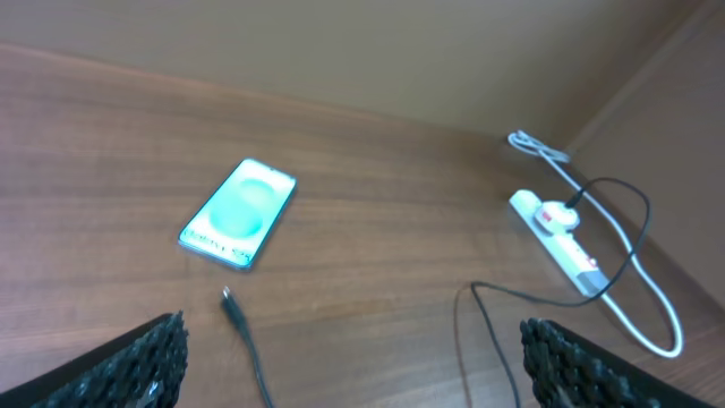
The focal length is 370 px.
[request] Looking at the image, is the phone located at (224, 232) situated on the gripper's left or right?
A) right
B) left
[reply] B) left
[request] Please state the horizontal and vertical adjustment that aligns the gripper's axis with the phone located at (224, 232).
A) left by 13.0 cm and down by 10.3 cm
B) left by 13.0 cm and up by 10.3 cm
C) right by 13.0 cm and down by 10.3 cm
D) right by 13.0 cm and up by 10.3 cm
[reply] A) left by 13.0 cm and down by 10.3 cm
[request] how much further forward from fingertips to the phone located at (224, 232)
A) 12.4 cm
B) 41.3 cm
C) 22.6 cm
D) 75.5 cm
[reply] C) 22.6 cm
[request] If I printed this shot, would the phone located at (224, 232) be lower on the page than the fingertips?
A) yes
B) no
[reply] B) no
